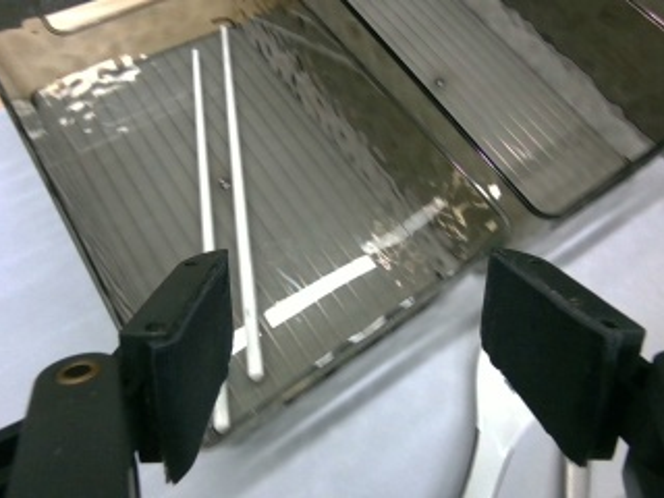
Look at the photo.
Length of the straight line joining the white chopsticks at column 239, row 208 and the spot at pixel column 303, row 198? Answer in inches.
1.5 inches.

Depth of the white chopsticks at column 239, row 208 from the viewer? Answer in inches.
10.3 inches.

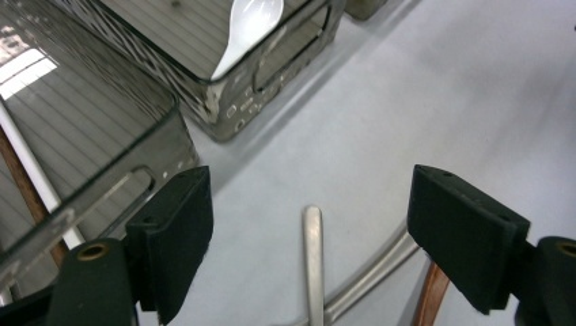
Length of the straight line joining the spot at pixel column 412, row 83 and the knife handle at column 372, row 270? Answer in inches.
6.5 inches.

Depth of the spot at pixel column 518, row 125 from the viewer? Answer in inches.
9.9 inches.

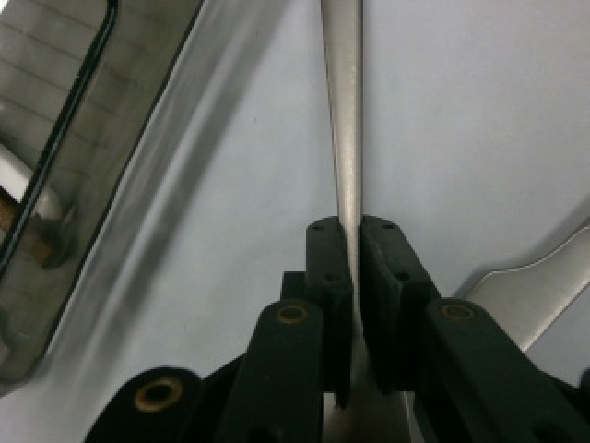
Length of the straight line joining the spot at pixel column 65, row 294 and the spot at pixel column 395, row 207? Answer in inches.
3.9 inches.

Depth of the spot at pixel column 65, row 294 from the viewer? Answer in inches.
4.7 inches.

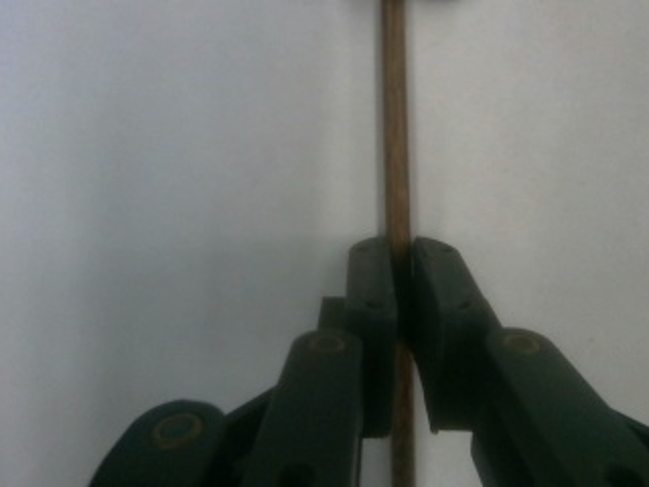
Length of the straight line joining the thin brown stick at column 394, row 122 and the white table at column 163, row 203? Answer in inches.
2.3 inches.

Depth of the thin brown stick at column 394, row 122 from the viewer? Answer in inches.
4.1 inches.

